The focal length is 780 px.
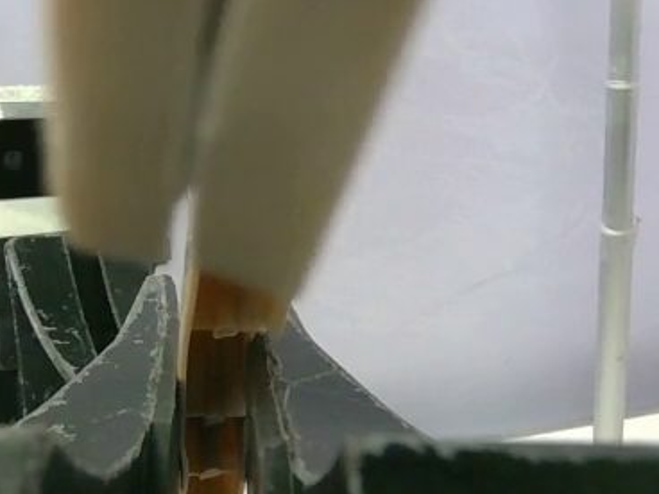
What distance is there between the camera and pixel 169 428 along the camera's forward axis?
0.077 meters

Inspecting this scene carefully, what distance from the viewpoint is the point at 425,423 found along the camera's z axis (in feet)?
2.873

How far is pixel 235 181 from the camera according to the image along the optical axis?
3.56 inches

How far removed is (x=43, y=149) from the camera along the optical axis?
28.7cm

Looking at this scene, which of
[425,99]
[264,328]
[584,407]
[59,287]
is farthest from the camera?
[584,407]

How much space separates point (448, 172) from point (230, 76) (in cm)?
69.9

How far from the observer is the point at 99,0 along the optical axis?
0.074 metres

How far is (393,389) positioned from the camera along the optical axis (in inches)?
33.48

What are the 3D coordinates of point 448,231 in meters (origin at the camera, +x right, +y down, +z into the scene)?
(0.115, -0.016, 0.792)

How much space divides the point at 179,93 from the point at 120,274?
0.214m

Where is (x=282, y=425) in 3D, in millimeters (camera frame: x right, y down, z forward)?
(-5, 18, 80)

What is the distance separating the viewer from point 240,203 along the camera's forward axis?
9.3cm

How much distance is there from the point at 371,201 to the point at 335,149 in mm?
676

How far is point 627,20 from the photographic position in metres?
0.572

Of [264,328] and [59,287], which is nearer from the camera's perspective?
[264,328]

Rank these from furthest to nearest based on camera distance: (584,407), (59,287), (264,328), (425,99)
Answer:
(584,407) > (425,99) > (59,287) > (264,328)

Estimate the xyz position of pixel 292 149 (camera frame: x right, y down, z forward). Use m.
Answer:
(-0.004, -0.011, 0.088)

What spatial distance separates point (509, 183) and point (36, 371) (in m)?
0.598

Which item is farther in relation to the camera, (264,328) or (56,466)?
(264,328)

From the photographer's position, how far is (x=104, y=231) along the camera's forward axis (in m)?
0.095

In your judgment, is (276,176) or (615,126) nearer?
(276,176)

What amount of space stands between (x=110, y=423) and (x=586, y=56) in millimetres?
745
